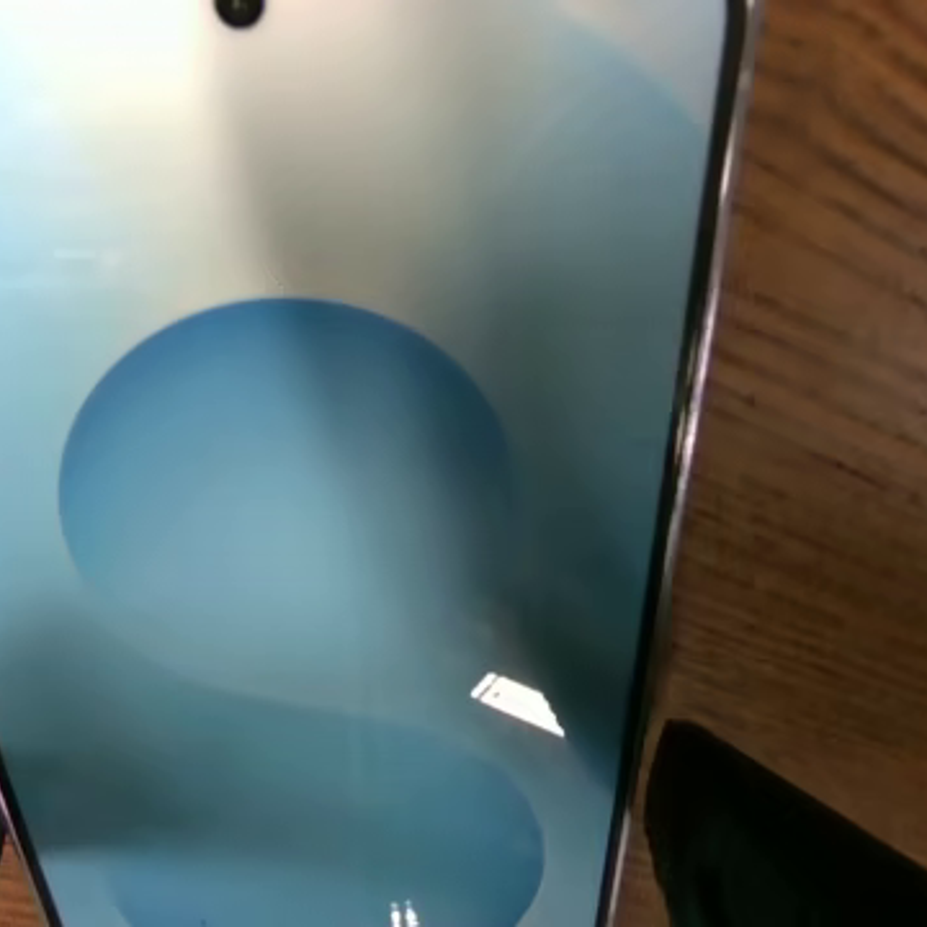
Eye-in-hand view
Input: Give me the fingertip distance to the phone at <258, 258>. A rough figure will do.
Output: From the fingertips, the distance to the phone at <258, 258> comes to 6 centimeters.
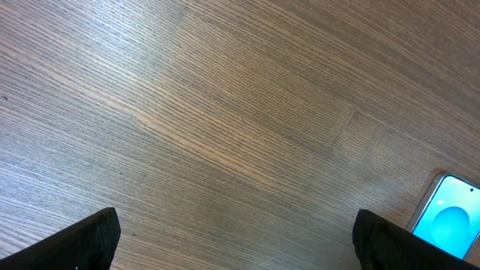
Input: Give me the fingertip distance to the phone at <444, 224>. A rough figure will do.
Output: From the fingertips, the distance to the phone at <444, 224> comes to 26 centimeters.
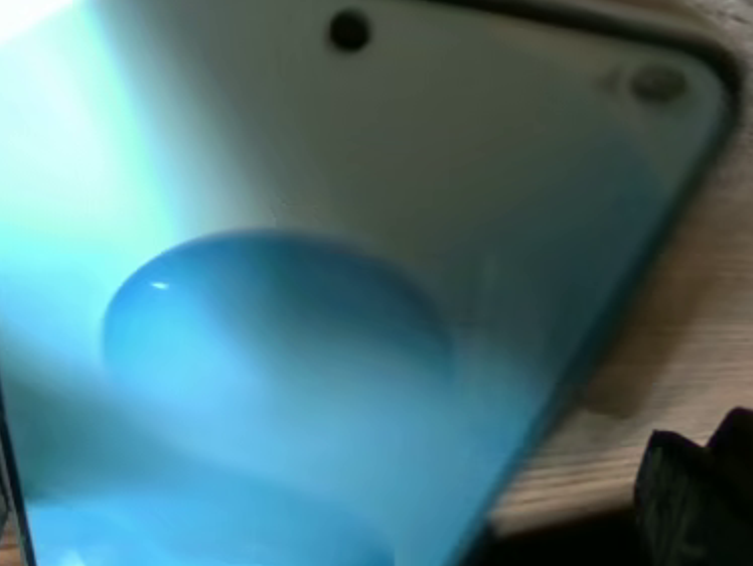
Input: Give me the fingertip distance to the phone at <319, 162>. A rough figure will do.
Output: From the fingertips, the distance to the phone at <319, 162> comes to 4 centimeters.
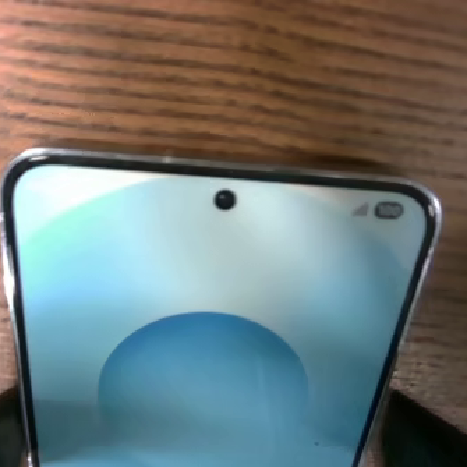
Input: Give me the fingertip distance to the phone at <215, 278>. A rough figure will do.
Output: From the fingertips, the distance to the phone at <215, 278> comes to 3 centimeters.
